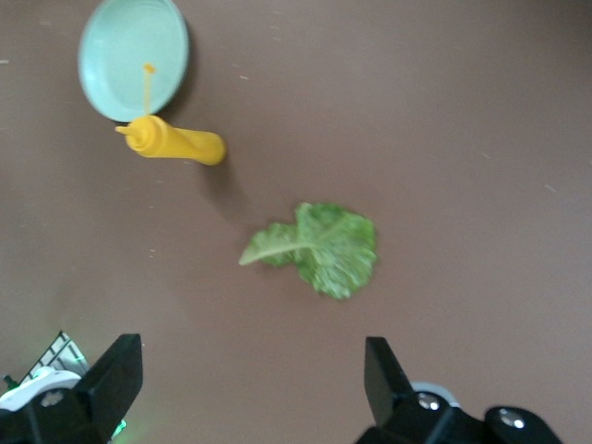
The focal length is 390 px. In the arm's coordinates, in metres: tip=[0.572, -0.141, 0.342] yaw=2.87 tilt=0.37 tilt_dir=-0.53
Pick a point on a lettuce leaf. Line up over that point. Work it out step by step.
Lettuce leaf: pixel (320, 248)
Going straight down, the gripper lands at: (367, 246)
Offset right in the picture ≈ -0.056 m
Offset up in the picture ≈ -0.002 m
Picture right, in the arm's axes = (cos(yaw), sin(yaw)) = (cos(2.87), sin(2.87)) = (-0.963, 0.268)
Picture up, in the arm's axes = (-sin(yaw), cos(yaw)) = (-0.268, -0.963)
Move = offset right * picture right + offset up * picture up = -0.056 * (-0.963, 0.268) + (-0.002) * (-0.268, -0.963) = (0.054, -0.013) m
Target = tip + move = (0.572, -0.141) + (0.054, -0.013) = (0.626, -0.154) m
Length of the move = sqrt(0.054^2 + (-0.013)^2) = 0.056 m
Lined up already (within 0.02 m)? 0.056 >= 0.02, so no
